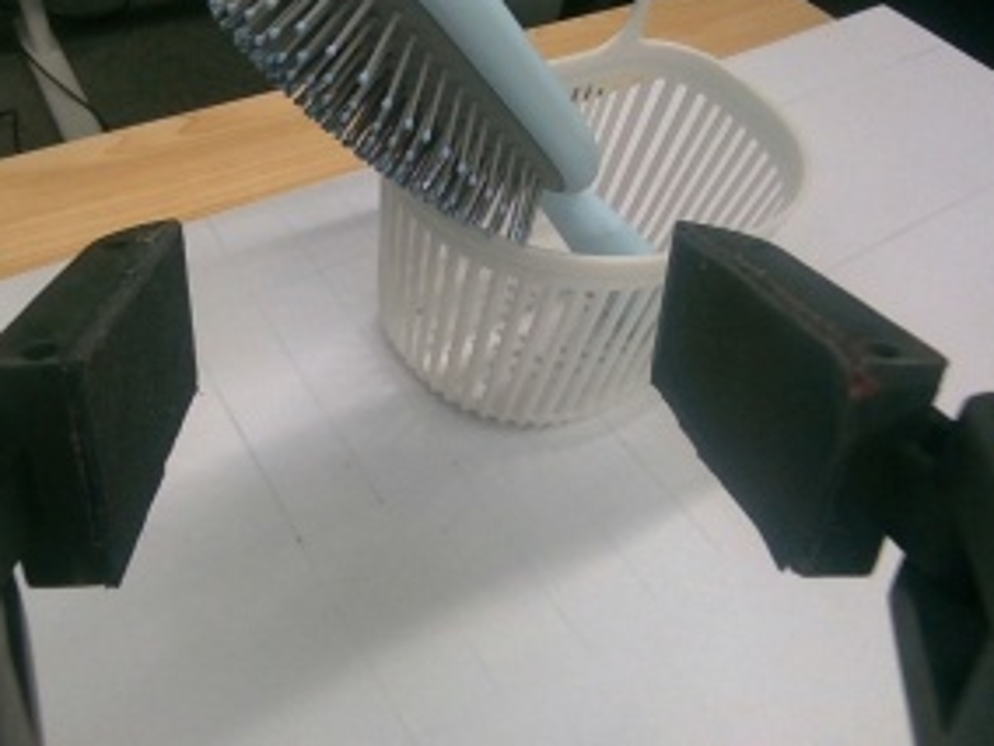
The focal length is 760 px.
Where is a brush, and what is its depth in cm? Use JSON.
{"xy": [355, 1], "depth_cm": 15.0}
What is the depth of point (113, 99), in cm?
145.1
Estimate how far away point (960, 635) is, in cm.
6.6
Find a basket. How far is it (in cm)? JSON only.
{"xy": [519, 323], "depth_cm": 22.9}
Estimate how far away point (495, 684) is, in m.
0.222
